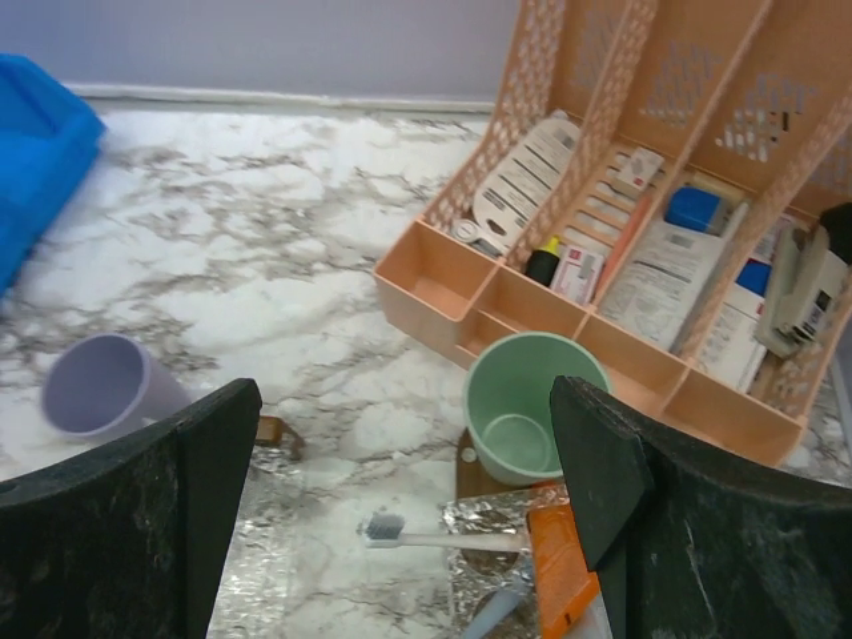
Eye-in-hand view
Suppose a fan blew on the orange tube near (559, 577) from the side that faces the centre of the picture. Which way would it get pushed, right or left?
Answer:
right
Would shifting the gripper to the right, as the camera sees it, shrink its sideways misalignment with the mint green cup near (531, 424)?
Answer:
yes
